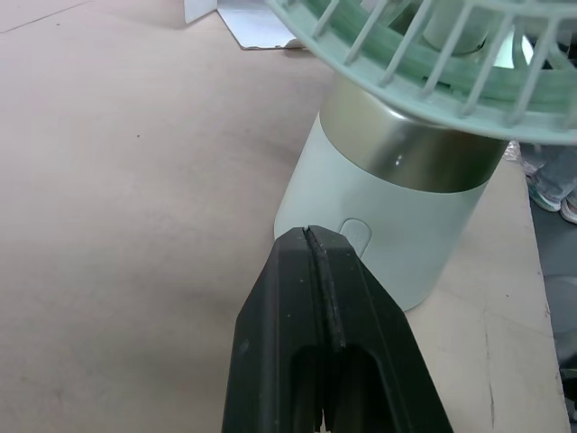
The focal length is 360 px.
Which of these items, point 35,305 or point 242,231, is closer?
point 35,305

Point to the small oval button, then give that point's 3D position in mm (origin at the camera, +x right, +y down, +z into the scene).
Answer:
(358, 235), at (25, 7, 130)

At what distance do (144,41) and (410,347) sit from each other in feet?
1.00

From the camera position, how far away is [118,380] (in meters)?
0.11

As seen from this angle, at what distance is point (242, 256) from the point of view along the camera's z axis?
155 mm

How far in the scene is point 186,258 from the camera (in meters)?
0.15

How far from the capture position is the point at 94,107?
210 mm

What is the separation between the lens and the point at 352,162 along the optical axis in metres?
0.12

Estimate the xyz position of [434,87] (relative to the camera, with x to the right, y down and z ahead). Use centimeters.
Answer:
(3.3, -2.9, 8.1)

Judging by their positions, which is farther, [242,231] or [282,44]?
[282,44]

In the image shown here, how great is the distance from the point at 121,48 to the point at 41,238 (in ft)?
0.61

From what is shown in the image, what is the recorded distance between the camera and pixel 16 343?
11.6 centimetres

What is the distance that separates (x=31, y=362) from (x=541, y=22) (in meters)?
0.16

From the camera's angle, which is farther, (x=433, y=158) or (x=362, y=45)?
(x=433, y=158)

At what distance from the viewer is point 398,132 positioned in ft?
0.35

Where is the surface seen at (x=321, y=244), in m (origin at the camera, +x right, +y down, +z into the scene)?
(0.008, 0.007, 0.085)

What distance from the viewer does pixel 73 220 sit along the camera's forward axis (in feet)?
0.50

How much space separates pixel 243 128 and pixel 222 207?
0.226 feet
